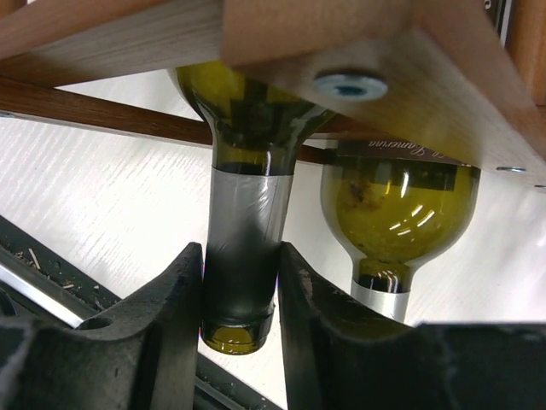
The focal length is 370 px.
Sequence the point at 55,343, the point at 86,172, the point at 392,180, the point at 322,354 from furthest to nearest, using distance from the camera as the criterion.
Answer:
the point at 86,172, the point at 392,180, the point at 322,354, the point at 55,343

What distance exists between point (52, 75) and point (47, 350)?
71 mm

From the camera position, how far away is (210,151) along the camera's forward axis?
0.845ft

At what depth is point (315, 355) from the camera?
0.072m

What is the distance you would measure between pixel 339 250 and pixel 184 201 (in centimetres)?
11.9

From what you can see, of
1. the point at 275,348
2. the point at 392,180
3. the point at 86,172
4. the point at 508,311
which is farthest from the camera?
the point at 508,311

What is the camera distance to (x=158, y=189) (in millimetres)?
254

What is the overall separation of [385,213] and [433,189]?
23mm

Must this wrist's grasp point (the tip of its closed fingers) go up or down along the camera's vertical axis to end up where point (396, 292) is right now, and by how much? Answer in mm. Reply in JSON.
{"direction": "down", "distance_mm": 24}

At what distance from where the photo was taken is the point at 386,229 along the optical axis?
173mm

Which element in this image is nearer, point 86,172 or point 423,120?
point 423,120

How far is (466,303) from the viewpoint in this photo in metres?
0.294

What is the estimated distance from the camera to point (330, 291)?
96 millimetres

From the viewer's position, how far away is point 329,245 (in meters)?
0.275

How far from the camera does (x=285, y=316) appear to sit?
4.68 inches

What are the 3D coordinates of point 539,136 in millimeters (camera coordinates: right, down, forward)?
(62, -16, 90)

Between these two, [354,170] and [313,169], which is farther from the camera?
[313,169]

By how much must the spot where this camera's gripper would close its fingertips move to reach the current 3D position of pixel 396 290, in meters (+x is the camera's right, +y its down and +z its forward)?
(0.073, 0.023, 0.035)

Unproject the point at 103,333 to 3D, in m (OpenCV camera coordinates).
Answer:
(-0.030, 0.023, 0.062)

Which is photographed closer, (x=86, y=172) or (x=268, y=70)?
(x=268, y=70)

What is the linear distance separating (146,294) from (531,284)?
316mm

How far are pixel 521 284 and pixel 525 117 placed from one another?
10.98 inches

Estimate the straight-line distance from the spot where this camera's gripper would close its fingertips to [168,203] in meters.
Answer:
0.125

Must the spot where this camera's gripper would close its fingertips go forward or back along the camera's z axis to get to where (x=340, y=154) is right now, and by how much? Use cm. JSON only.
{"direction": "forward", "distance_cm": 2.6}

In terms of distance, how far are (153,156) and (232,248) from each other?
15.8 centimetres

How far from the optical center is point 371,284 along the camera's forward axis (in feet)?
0.610

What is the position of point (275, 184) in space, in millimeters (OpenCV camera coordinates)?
(1, -6, 116)
